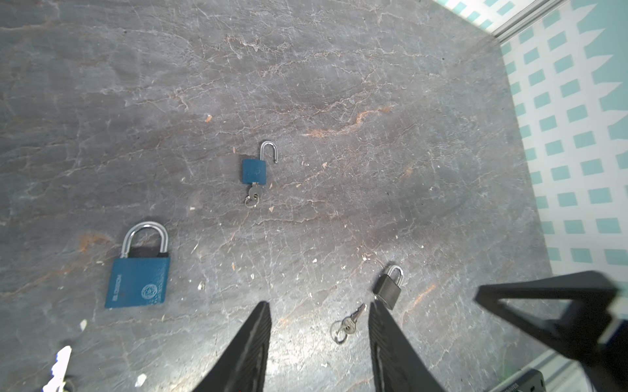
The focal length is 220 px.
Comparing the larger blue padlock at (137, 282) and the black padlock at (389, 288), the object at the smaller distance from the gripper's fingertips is the larger blue padlock.
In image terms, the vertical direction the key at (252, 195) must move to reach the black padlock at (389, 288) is down.
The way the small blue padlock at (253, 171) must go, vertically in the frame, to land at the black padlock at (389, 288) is down.
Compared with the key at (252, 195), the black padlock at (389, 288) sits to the right in the photo.
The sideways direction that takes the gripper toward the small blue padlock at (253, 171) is left.
